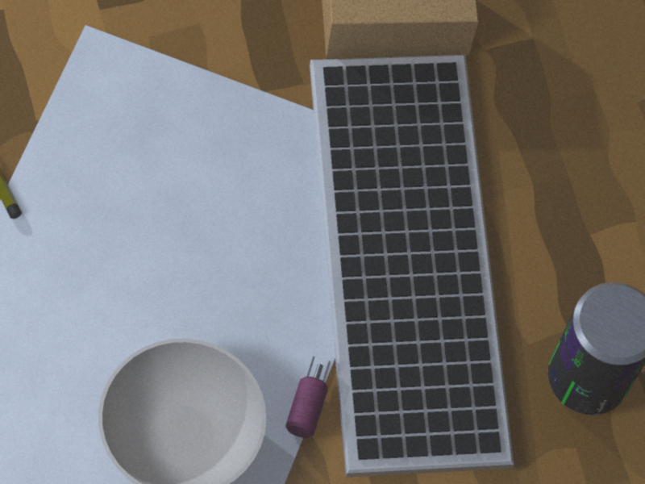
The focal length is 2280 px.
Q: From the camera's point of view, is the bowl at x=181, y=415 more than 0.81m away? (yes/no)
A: yes
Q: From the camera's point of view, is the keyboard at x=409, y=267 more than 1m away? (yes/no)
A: yes
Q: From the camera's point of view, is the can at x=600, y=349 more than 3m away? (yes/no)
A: no
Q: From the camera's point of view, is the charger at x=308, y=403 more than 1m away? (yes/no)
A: yes
